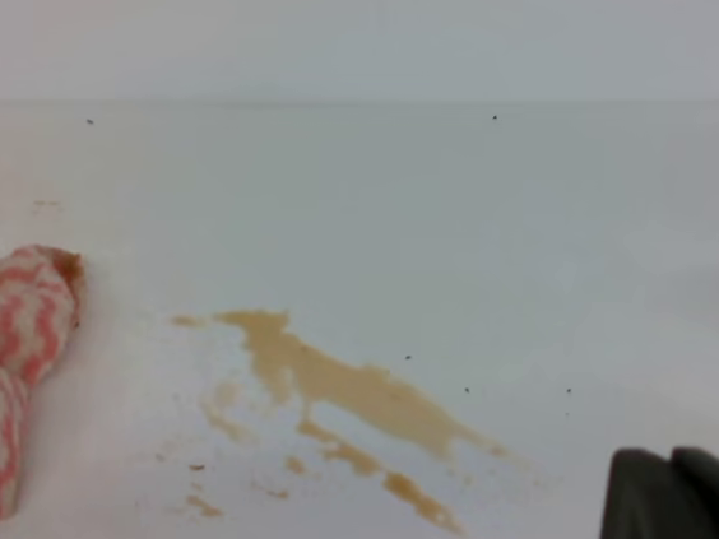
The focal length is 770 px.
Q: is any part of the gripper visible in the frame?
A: Yes, a dark part of it shows in the bottom right corner.
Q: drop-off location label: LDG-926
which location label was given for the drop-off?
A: The drop-off label is LDG-926.
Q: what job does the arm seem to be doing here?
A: It looks like it's wiping a spill off a white surface.
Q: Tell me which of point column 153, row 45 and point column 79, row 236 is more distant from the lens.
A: Point column 153, row 45.
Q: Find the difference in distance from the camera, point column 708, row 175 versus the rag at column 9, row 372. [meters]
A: Approx. 0.311 m.
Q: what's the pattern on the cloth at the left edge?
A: pink and white blotchy stripes
